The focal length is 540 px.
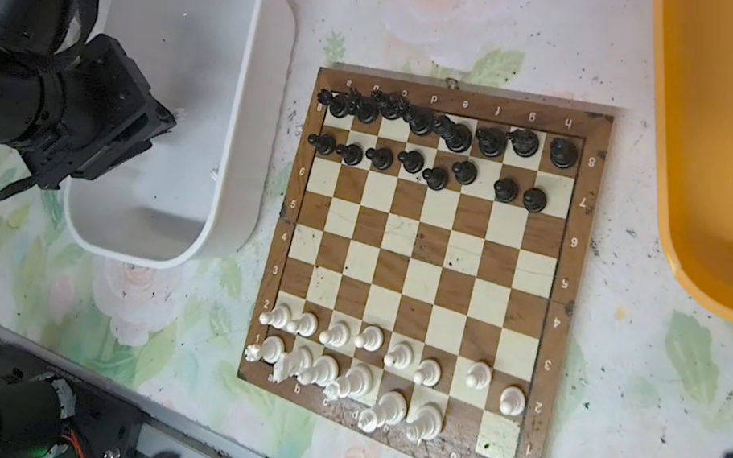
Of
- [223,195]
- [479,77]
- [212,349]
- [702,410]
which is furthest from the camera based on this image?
[212,349]

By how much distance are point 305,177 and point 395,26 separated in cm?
13.7

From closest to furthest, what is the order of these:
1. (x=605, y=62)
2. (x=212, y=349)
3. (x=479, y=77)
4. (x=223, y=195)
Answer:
(x=605, y=62), (x=479, y=77), (x=223, y=195), (x=212, y=349)

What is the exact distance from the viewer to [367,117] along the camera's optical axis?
1.364 feet

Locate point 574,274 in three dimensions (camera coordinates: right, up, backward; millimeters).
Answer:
(135, -28, -337)

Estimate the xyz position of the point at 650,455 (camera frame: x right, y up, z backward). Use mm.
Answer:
(175, -129, -321)

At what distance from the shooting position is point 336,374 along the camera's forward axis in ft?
1.355

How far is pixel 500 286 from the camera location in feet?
1.182

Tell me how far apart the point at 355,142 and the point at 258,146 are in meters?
0.092

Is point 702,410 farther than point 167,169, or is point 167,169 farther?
point 167,169

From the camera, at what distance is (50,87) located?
0.378 meters

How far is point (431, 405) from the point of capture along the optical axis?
377 millimetres

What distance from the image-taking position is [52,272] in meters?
0.599

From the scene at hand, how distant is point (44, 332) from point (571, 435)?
0.507 metres

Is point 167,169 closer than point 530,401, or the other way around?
point 530,401

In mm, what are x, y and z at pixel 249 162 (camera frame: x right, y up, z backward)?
(-92, 53, -461)

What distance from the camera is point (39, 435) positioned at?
51.9 centimetres

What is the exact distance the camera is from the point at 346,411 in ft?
1.339

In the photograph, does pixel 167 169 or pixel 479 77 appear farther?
pixel 167 169

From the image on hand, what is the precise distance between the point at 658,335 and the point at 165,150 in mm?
449

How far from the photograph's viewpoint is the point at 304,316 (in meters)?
0.425

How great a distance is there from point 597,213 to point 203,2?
0.412 meters

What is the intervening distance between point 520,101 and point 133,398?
41.5 centimetres
